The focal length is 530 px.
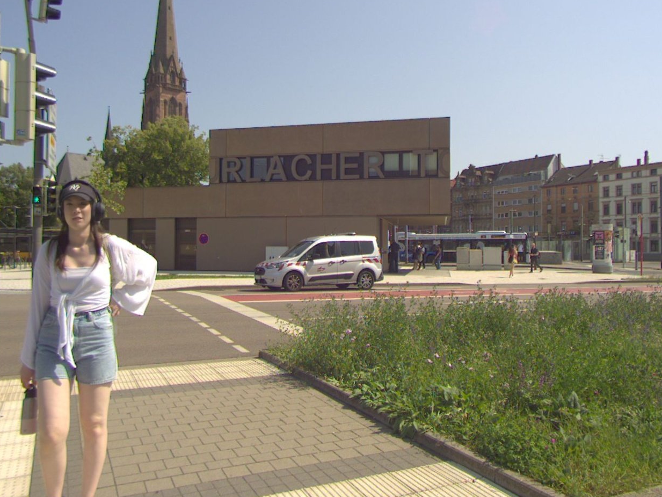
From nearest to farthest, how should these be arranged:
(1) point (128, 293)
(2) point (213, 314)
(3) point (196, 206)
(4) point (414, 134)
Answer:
(1) point (128, 293) → (2) point (213, 314) → (4) point (414, 134) → (3) point (196, 206)

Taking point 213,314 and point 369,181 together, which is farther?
point 369,181

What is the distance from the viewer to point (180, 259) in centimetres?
2948

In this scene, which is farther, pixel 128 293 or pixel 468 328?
pixel 468 328

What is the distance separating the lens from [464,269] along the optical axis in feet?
96.2

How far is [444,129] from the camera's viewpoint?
26.2 meters

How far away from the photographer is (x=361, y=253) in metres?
17.9

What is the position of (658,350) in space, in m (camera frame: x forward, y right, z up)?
(6.25, 3.75, -1.12)

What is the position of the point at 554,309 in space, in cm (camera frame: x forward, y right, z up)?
(700, 290, -76)

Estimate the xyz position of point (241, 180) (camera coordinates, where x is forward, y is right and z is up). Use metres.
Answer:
(28.45, -4.89, 3.55)

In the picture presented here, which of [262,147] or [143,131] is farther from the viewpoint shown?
[143,131]

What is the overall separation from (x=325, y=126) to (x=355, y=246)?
11249 mm

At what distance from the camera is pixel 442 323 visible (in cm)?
693

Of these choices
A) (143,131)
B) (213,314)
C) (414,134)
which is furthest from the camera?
(143,131)

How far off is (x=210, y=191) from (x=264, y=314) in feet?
64.7

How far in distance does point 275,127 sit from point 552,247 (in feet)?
131

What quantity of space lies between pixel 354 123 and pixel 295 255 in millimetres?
12476

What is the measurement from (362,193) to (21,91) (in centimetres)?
2268

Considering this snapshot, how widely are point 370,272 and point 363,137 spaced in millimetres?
10944

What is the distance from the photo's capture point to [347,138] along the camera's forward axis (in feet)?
89.3

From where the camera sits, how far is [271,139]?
28.0 meters

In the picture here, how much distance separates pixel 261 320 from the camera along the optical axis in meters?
9.63

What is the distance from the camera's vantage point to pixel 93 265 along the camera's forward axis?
263 centimetres
